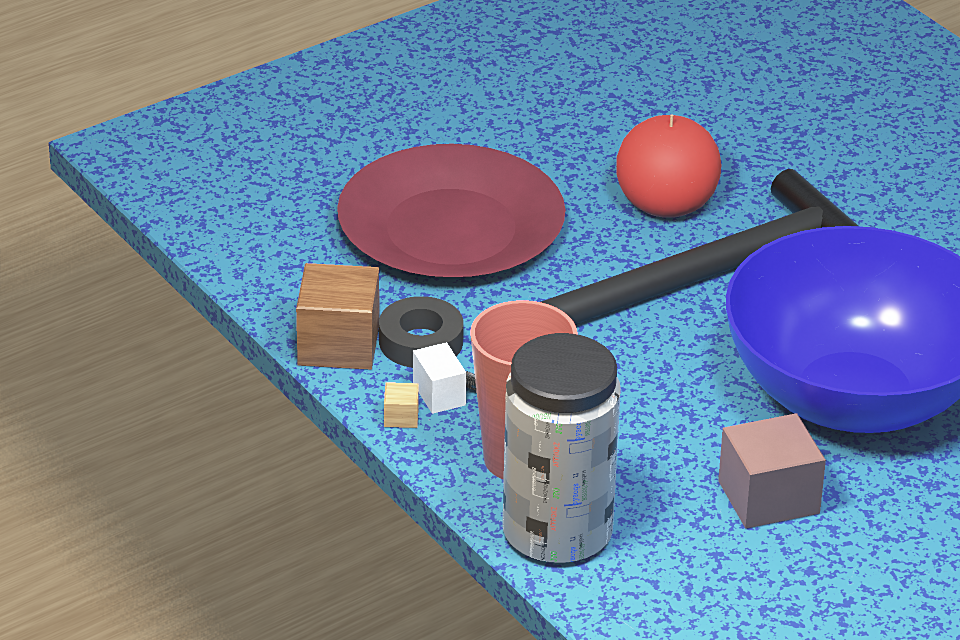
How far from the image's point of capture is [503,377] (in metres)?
2.130

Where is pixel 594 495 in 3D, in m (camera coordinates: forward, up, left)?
(2.095, -0.118, -0.077)

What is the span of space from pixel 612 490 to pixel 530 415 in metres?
0.099

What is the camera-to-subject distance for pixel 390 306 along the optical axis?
7.623 ft

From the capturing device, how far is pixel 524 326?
218.4 centimetres

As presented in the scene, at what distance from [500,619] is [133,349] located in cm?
56.0

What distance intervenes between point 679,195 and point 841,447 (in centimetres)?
27.7

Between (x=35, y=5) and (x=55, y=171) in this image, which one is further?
(x=35, y=5)

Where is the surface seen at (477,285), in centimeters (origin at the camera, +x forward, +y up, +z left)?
(237.7, 2.6, 0.2)

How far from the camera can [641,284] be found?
234.6 centimetres

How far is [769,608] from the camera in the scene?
6.885 feet

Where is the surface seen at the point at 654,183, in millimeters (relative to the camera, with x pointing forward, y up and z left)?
(2404, 105, -134)

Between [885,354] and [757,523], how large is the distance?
217 millimetres

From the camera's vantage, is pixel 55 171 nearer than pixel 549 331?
No

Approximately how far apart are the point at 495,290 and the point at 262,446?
849 mm

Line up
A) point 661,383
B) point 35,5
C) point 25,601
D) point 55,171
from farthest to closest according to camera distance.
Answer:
point 35,5 > point 25,601 > point 55,171 > point 661,383

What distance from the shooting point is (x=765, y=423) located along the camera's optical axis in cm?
217.2

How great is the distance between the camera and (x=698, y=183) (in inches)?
94.81

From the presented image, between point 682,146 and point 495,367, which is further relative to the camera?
point 682,146

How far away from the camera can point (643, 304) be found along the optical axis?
2.361 m

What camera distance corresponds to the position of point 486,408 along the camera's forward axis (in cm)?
216.3

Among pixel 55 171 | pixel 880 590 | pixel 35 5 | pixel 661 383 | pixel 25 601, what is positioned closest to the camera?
pixel 880 590

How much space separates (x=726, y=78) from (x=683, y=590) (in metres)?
0.631
